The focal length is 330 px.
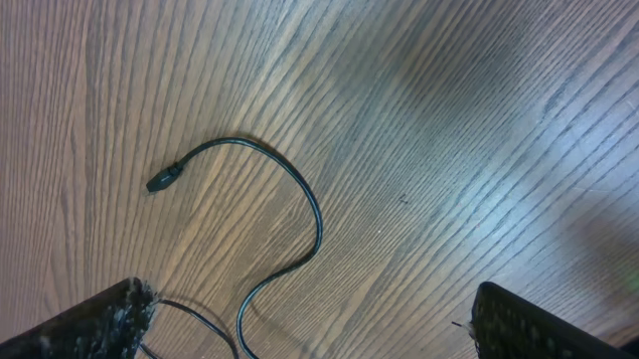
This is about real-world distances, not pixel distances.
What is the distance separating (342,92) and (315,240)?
13.0 centimetres

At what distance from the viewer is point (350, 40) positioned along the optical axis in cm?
20.6

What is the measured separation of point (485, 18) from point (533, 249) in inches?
6.86

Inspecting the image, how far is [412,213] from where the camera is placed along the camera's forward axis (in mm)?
254

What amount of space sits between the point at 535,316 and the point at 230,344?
1.221 ft

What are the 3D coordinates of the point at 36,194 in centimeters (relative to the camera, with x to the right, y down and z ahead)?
(-28.1, 1.5, 31.8)

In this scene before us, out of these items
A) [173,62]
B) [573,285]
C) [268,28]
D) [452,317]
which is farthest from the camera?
[452,317]

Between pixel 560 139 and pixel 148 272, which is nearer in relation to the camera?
pixel 560 139

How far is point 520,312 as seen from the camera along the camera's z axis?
0.075 metres

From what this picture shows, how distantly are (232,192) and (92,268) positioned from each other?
21.4 centimetres

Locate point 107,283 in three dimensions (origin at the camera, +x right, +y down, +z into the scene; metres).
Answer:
(-0.239, 0.117, 0.362)

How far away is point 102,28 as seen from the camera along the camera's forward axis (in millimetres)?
230

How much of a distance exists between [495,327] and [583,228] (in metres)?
0.210

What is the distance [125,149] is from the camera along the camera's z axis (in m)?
0.275

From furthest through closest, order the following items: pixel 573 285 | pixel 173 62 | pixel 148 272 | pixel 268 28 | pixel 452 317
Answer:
1. pixel 148 272
2. pixel 452 317
3. pixel 573 285
4. pixel 173 62
5. pixel 268 28

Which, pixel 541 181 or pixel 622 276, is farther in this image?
pixel 622 276

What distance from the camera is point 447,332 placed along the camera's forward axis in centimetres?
30.6

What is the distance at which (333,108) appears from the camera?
228 mm

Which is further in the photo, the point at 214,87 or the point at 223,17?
the point at 214,87

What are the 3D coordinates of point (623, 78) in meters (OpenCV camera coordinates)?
(0.177, -0.059, 0.190)

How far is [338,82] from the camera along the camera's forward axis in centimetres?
21.9

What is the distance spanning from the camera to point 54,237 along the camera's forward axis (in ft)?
1.124

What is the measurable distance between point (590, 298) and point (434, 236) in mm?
135
